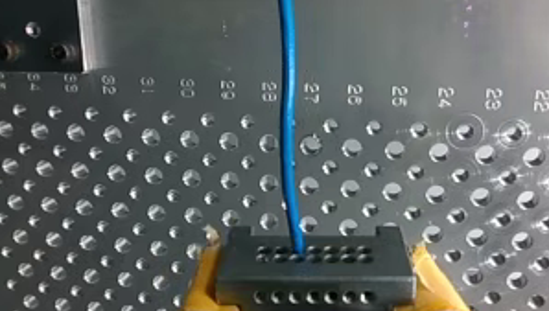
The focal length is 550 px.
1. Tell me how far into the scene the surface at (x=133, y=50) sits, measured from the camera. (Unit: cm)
27.1 cm
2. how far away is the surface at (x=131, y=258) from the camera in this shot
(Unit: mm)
300 mm
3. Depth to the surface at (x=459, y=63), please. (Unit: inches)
9.4 in
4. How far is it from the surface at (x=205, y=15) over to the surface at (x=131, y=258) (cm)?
13.4 cm
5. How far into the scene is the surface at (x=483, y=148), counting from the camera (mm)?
245 mm
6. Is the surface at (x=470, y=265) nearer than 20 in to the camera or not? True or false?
true
